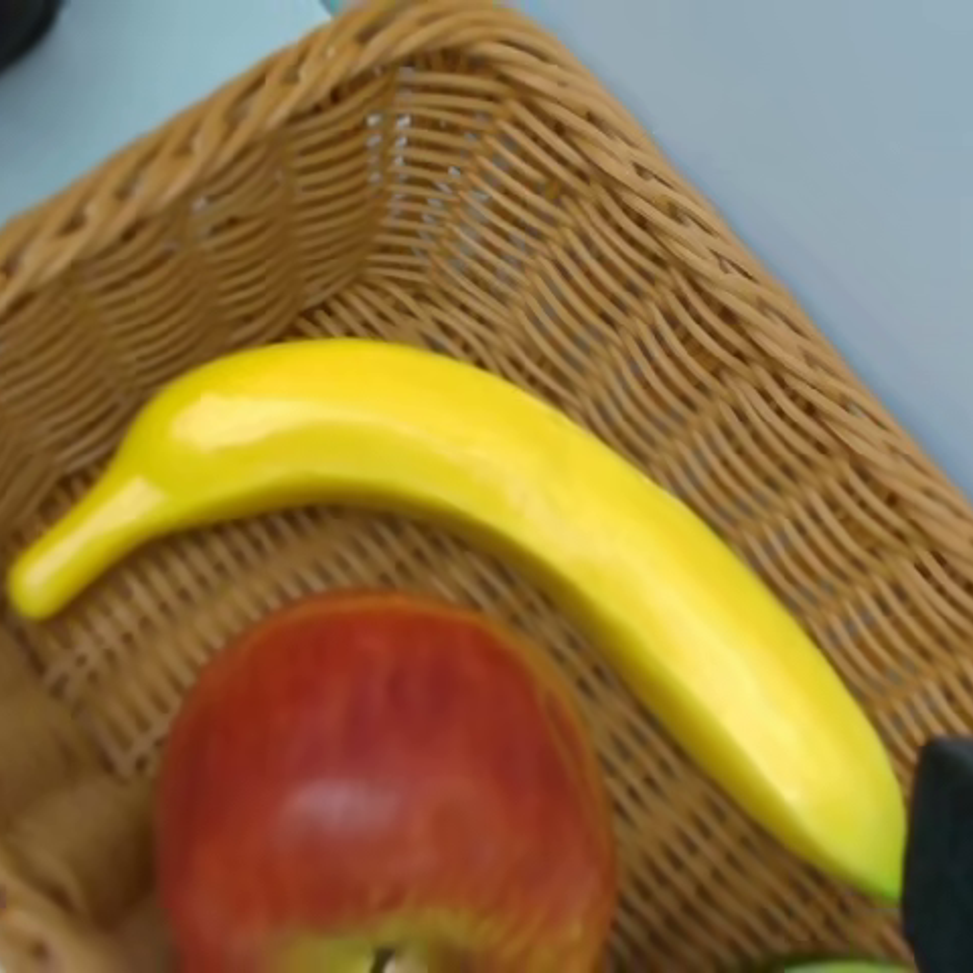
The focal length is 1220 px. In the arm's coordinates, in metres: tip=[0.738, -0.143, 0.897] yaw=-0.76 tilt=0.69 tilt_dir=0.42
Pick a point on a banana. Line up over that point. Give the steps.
Banana: at (339, 420)
Going straight down, the gripper lands at: (303, 804)
Gap right in the picture ~ 0.017 m
Gap up in the picture ~ 0.072 m
Picture right, in the arm's axes = (cos(yaw), sin(yaw)) = (cos(-0.76), sin(-0.76)) = (0.725, -0.689)
Picture up, in the arm's axes = (-sin(yaw), cos(yaw)) = (0.689, 0.725)
Move = gap right * picture right + gap up * picture up = 0.017 * (0.725, -0.689) + 0.072 * (0.689, 0.725) = (0.062, 0.040) m
Goal = tip + move = (0.738, -0.143) + (0.062, 0.040) = (0.800, -0.103) m
Distance to move = sqrt(0.062**2 + 0.040**2) = 0.074 m
Lined up already (within 0.02 m)? 0.074 >= 0.02, so no
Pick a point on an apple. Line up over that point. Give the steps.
Apple: at (380, 789)
Going straight down, the gripper lands at: (303, 804)
Gap right in the picture ~ 0.010 m
Gap up in the picture ~ 0.003 m
Picture right, in the arm's axes = (cos(yaw), sin(yaw)) = (cos(-0.76), sin(-0.76)) = (0.725, -0.689)
Picture up, in the arm's axes = (-sin(yaw), cos(yaw)) = (0.689, 0.725)
Move = gap right * picture right + gap up * picture up = 0.010 * (0.725, -0.689) + 0.003 * (0.689, 0.725) = (0.009, -0.005) m
Goal = tip + move = (0.738, -0.143) + (0.009, -0.005) = (0.747, -0.148) m
Distance to move = sqrt(0.009**2 + (-0.005)**2) = 0.010 m
Lined up already (within 0.02 m)? 0.010 < 0.02, so yes
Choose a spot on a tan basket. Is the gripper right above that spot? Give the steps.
Tan basket: at (420, 177)
Going straight down, the gripper lands at: (303, 804)
Gap right in the picture ~ 0.039 m
Gap up in the picture ~ 0.133 m
Picture right, in the arm's axes = (cos(yaw), sin(yaw)) = (cos(-0.76), sin(-0.76)) = (0.725, -0.689)
Picture up, in the arm's axes = (-sin(yaw), cos(yaw)) = (0.689, 0.725)
Move = gap right * picture right + gap up * picture up = 0.039 * (0.725, -0.689) + 0.133 * (0.689, 0.725) = (0.120, 0.070) m
Goal = tip + move = (0.738, -0.143) + (0.120, 0.070) = (0.858, -0.073) m
Distance to move = sqrt(0.120**2 + 0.070**2) = 0.139 m
Lined up (within 0.02 m)? 0.139 >= 0.02, so no
